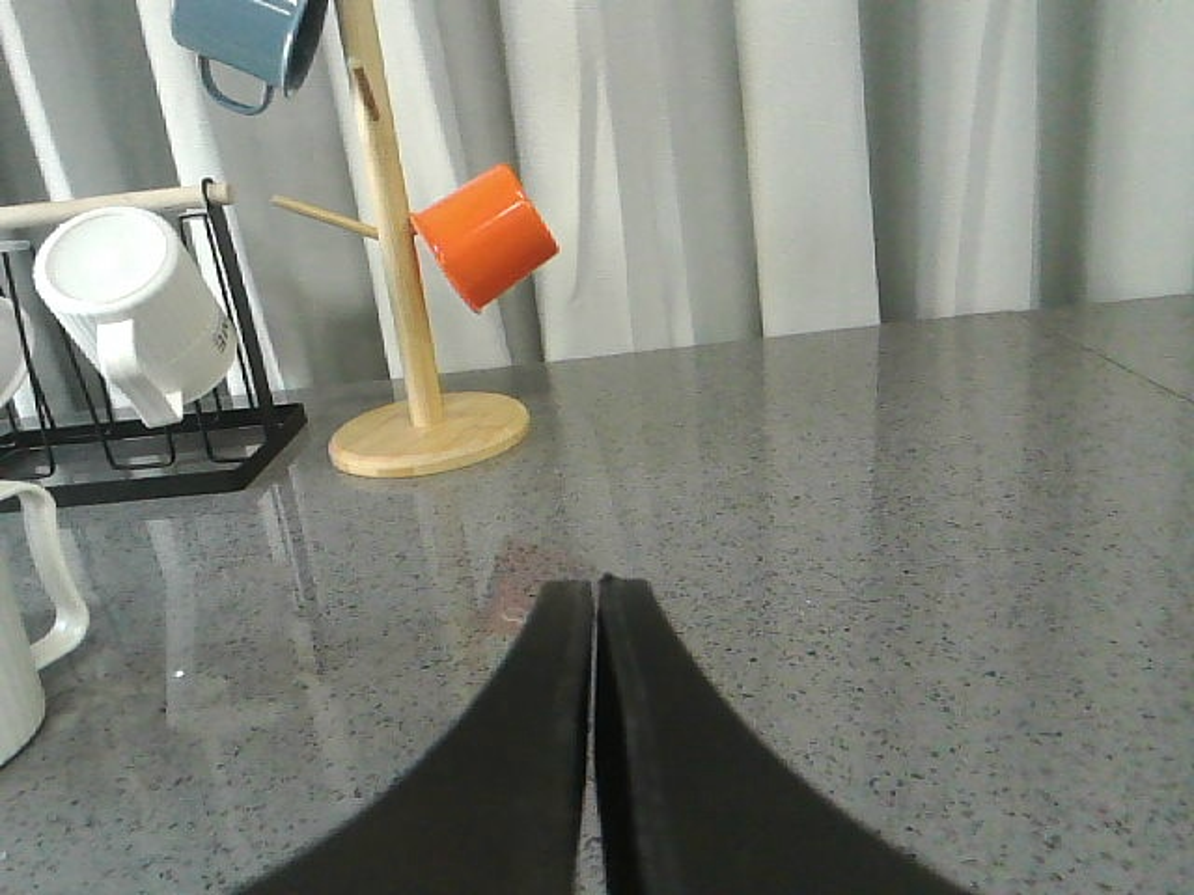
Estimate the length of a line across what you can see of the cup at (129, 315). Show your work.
Actual size ≈ 7.6 cm
Edge pixels: (82, 350), (197, 266)
Size in the image = √((197 - 82)² + (350 - 266)²) = 142 px
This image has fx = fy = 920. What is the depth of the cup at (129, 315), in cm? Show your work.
Depth = focal length · actual size / size in the image = 920 · 7.6 / 142 = 49.2 cm
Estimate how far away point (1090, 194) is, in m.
0.730
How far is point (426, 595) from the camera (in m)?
0.414
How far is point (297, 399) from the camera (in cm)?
74.9
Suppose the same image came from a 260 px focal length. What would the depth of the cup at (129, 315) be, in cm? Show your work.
Depth = focal length · actual size / size in the image = 260 · 7.6 / 142 = 13.9 cm
